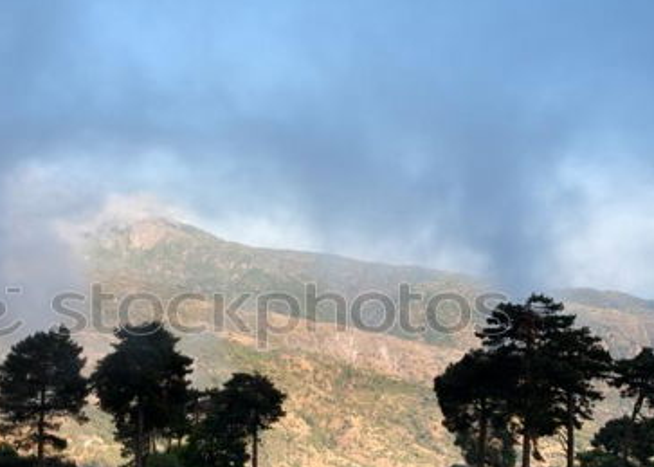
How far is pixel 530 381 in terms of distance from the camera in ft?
94.8

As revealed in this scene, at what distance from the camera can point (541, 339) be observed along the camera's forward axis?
29118 mm

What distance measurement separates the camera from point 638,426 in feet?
162

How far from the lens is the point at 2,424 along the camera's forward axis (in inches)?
1454

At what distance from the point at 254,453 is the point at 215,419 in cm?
498

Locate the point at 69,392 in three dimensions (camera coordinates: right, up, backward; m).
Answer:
(-15.43, -9.47, -37.53)

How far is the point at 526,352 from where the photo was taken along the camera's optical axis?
29181 mm

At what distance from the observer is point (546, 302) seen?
28887 millimetres

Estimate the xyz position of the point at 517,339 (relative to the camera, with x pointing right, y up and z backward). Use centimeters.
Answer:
(795, -464, -2923)

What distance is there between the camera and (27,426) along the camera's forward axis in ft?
124

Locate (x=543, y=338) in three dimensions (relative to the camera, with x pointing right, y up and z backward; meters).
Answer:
(8.92, -4.52, -29.09)

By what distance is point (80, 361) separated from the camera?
128ft

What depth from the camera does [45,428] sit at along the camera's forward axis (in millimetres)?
38052
